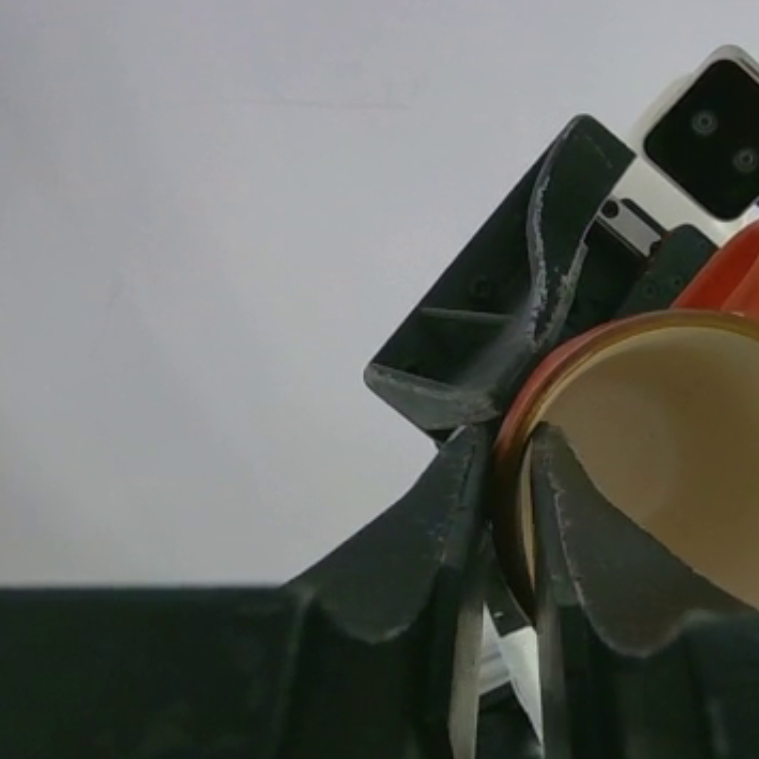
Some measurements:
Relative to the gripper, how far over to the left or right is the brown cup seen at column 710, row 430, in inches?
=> About 1.5 inches right, I think.
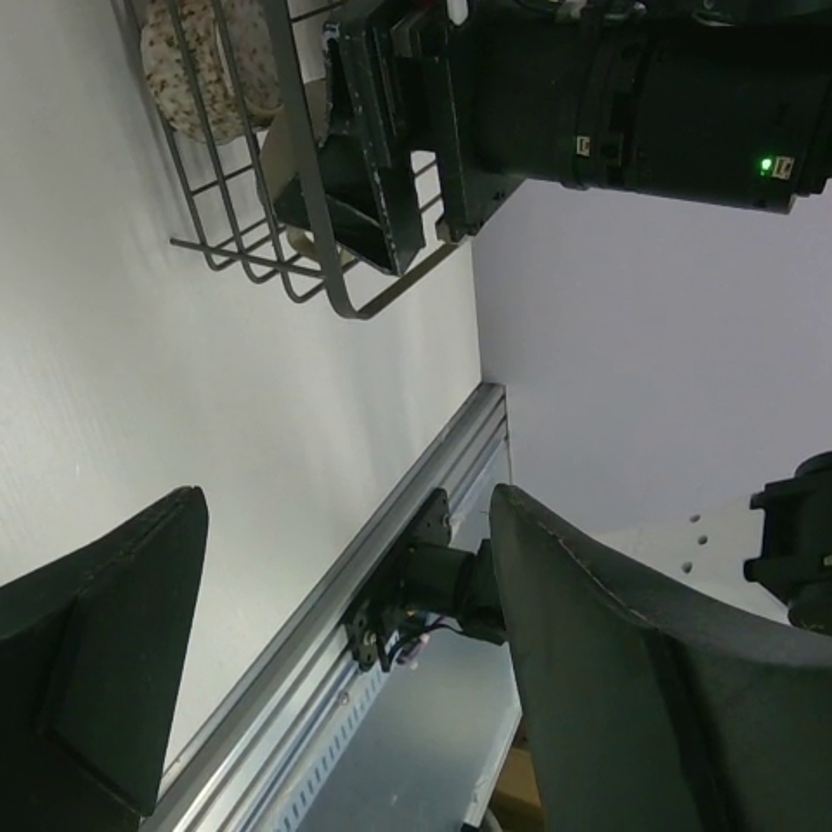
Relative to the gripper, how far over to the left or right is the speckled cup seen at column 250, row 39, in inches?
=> About 1.7 inches left, I think.
